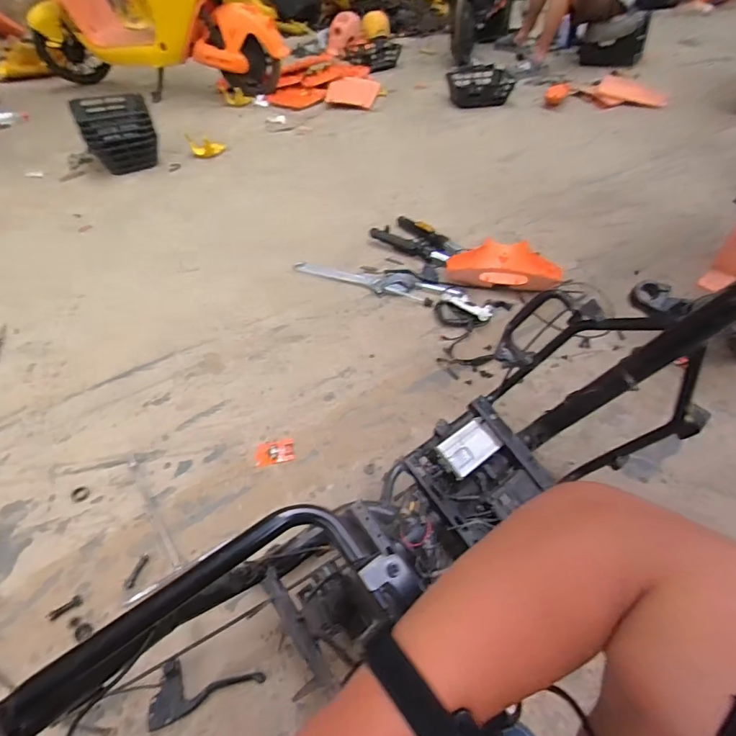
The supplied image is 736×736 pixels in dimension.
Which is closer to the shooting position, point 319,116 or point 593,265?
point 593,265

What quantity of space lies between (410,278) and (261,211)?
67.7 centimetres

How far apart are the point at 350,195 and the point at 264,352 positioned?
89.3cm

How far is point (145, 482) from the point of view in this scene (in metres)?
0.88

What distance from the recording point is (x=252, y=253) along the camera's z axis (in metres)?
1.40

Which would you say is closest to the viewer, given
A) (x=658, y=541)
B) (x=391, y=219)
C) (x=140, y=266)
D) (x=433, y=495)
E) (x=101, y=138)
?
(x=658, y=541)

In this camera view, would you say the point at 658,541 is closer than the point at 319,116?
Yes

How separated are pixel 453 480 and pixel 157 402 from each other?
68.0 centimetres

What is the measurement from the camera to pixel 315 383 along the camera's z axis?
1044 mm

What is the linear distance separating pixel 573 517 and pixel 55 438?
1.04 meters

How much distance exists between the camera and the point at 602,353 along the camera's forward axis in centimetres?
114.9

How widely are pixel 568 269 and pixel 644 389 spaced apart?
1.685 feet

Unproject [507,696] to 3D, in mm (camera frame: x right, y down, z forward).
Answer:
(74, 174, 236)

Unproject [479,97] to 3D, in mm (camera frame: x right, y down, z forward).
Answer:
(588, -1419, 2334)

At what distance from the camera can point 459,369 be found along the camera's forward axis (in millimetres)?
1048

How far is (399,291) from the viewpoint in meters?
1.24

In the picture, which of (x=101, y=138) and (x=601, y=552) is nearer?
(x=601, y=552)

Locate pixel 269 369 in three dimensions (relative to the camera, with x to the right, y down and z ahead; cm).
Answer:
(-23.5, 0.4, 106.4)

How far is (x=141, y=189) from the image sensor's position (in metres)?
1.72

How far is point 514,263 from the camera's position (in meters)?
1.24

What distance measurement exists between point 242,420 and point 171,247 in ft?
2.48

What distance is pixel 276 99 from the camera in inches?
95.49

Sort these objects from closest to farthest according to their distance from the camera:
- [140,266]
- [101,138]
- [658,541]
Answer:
[658,541], [140,266], [101,138]
